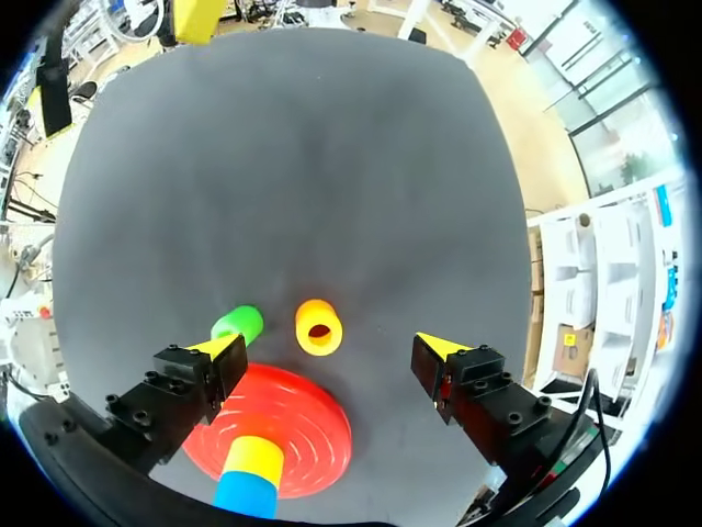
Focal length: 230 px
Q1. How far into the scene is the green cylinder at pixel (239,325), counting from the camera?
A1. 13.3 cm or so.

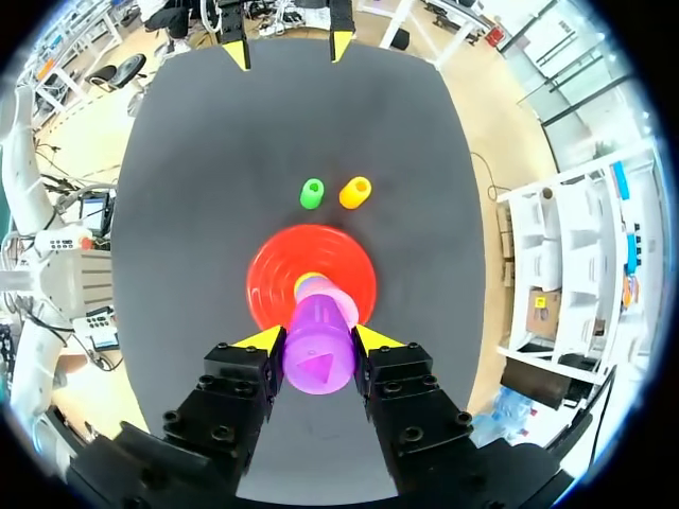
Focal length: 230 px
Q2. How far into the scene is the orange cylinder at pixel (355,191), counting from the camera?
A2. 26.5 cm or so.

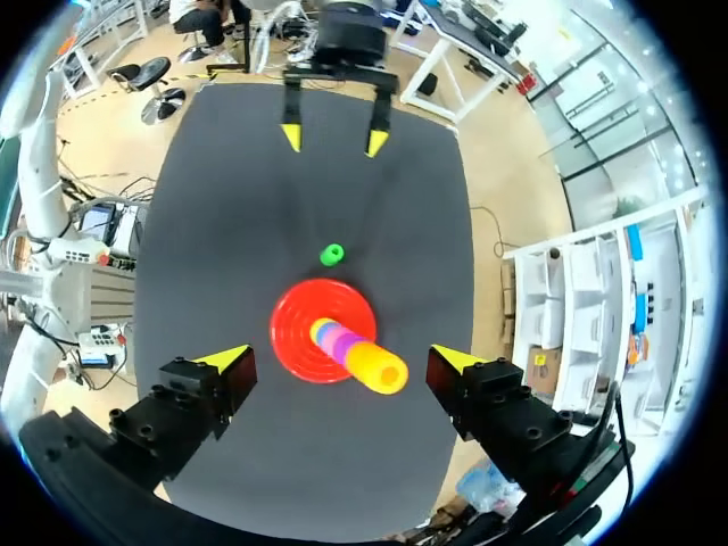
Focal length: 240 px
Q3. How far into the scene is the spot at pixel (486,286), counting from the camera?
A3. 142.4 cm or so.

